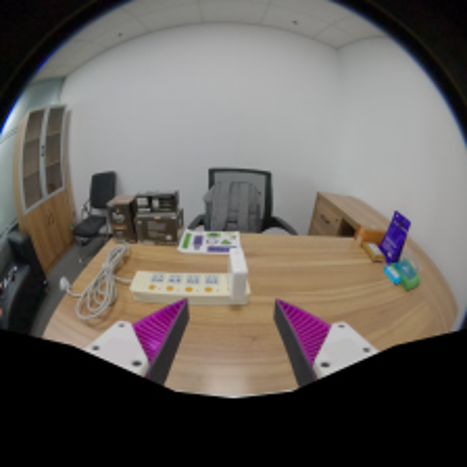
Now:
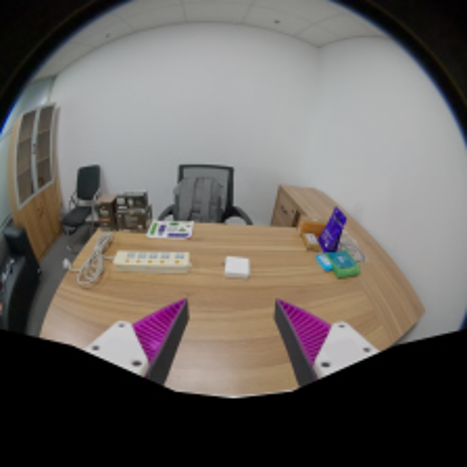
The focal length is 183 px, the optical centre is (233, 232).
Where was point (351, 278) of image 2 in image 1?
[415, 289]
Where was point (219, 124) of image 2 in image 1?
[249, 126]
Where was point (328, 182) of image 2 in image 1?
[365, 188]
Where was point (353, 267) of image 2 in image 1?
[416, 277]
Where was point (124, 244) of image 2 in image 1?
[145, 262]
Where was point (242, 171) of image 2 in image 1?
[277, 178]
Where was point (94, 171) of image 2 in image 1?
[110, 178]
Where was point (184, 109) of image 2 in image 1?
[209, 110]
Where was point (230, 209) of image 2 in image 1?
[269, 219]
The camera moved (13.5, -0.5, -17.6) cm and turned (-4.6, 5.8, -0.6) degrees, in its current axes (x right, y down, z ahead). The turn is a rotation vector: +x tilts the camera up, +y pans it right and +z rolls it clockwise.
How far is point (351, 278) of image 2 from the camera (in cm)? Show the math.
In image 1: (415, 289)
Lens distortion: too large to triangulate
Depth by eye ~ 61.5 cm
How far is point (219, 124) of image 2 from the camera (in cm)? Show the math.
In image 1: (249, 126)
Lens distortion: too large to triangulate
Depth by eye ~ 149.9 cm
